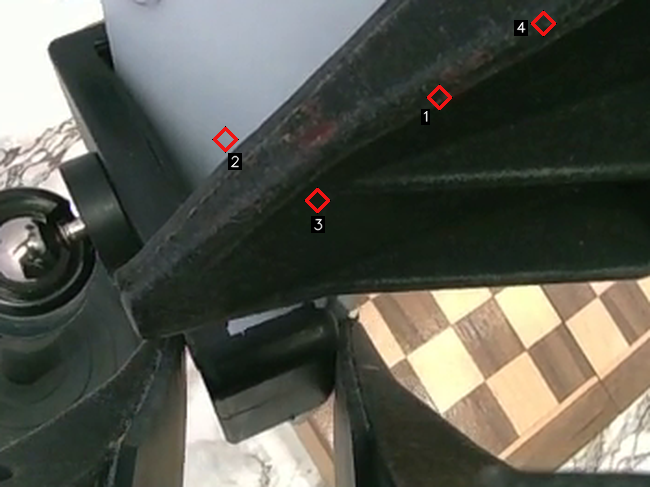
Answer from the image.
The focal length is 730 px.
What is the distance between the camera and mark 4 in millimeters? 65 mm.
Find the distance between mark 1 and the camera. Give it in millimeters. 72 mm.
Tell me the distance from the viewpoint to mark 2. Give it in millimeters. 115 mm.
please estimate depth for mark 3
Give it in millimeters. 84 mm.
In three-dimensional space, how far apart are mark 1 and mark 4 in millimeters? 12 mm.
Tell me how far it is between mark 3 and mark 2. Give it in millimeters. 37 mm.
